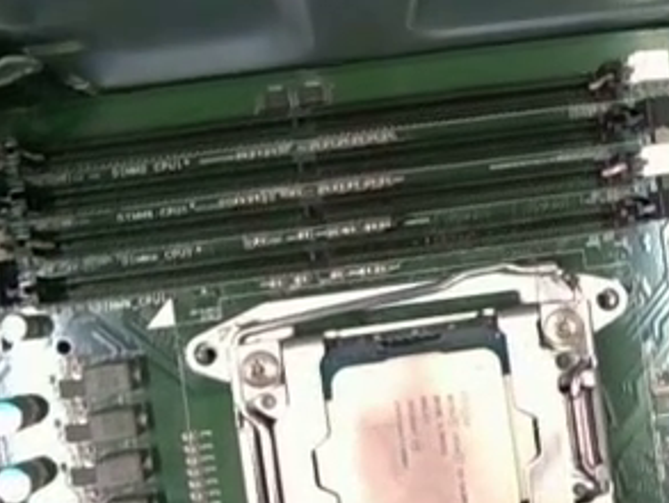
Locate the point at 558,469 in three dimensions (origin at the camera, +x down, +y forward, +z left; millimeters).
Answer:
(50, 201, -51)

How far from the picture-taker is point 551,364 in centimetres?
20.4

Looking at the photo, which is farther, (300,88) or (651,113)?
(300,88)

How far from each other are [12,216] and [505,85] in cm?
11.5

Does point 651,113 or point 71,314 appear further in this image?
point 71,314

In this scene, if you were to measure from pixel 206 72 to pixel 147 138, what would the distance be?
2.1cm

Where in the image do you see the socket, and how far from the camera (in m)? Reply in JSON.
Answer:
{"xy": [421, 449], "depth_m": 0.202}

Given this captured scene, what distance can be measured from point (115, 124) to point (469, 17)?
0.085 m

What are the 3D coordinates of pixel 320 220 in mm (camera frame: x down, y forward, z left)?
(-7, 212, 3)

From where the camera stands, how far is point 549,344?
20.5 centimetres

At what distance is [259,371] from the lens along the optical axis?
0.207 m

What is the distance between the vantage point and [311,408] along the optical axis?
0.205 m

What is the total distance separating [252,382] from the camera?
20.5 centimetres

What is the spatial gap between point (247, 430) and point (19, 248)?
6.5 cm

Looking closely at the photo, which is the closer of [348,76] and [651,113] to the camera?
[651,113]

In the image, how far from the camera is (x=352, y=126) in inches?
8.39

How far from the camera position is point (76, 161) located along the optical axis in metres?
0.215

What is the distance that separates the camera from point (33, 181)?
215mm
